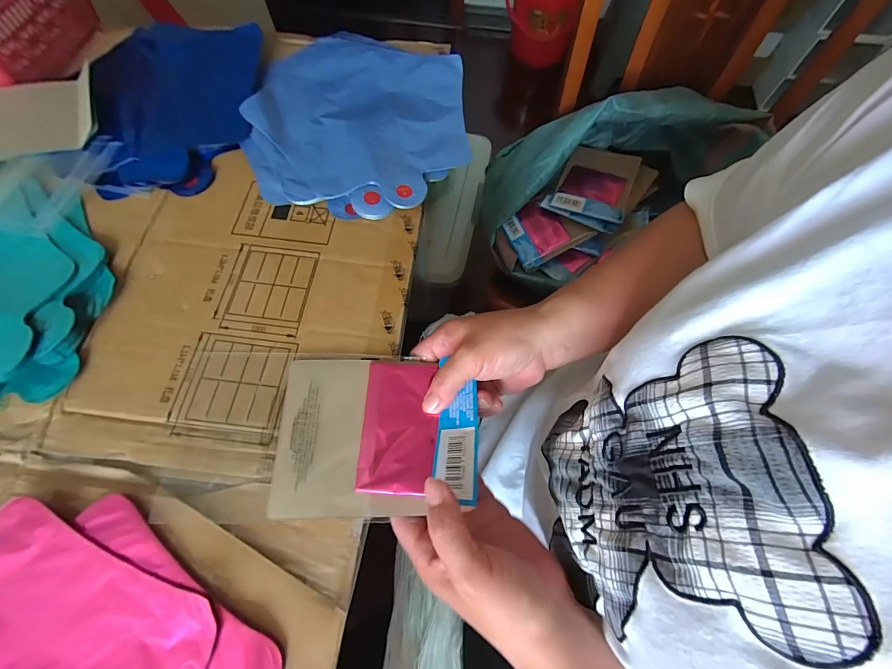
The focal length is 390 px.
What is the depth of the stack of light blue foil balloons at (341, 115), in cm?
41.3
